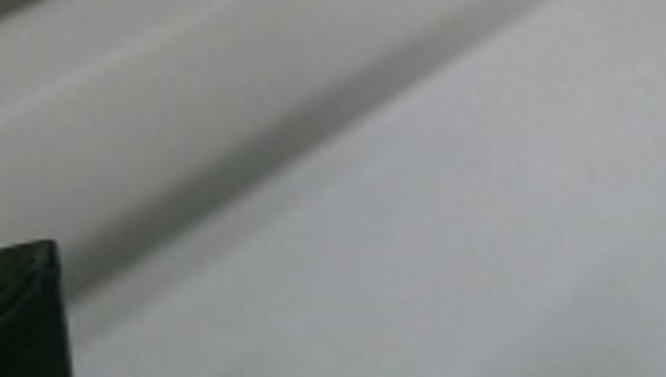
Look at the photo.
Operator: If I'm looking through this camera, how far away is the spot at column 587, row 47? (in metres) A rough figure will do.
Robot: 0.17
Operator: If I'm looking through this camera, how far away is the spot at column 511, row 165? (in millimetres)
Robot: 152
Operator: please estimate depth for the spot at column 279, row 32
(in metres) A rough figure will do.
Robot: 0.17
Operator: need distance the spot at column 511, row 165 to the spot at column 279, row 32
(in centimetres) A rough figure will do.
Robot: 6
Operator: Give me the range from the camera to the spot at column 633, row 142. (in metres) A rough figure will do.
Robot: 0.16
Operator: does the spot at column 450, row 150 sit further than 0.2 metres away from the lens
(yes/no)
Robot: No.
